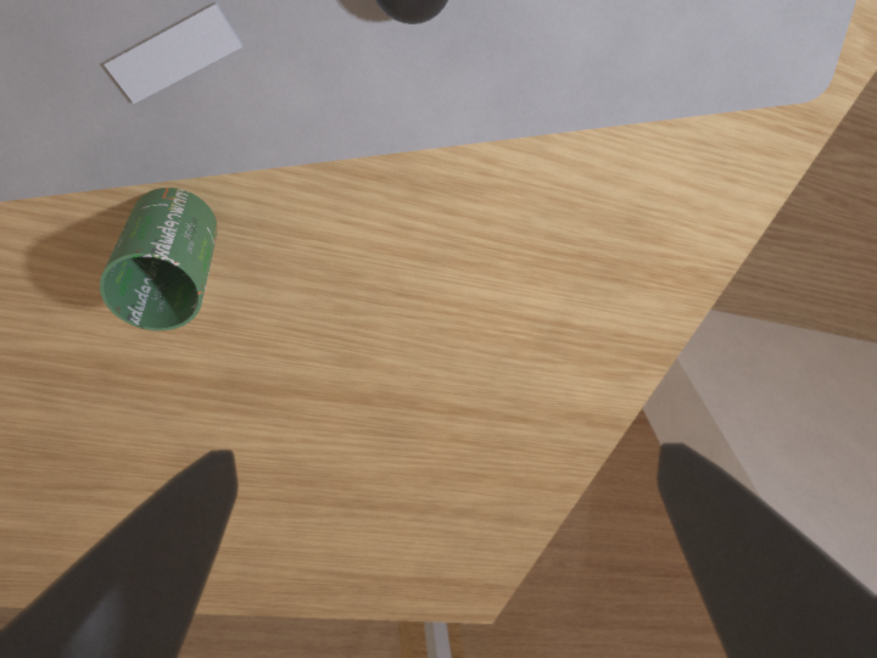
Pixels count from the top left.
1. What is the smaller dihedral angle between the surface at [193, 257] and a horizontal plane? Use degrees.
90 deg
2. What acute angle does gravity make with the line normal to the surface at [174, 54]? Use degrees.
0 deg
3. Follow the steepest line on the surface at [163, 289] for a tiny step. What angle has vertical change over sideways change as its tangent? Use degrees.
90 deg
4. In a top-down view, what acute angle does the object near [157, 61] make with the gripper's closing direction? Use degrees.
22 deg
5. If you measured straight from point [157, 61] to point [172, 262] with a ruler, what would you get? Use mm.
110 millimeters
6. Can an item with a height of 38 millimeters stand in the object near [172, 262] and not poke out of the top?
yes
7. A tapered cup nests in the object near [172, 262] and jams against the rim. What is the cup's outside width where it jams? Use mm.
50 millimeters
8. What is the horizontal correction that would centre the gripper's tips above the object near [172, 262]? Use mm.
183 millimeters
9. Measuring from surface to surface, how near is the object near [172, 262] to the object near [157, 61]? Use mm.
55 millimeters
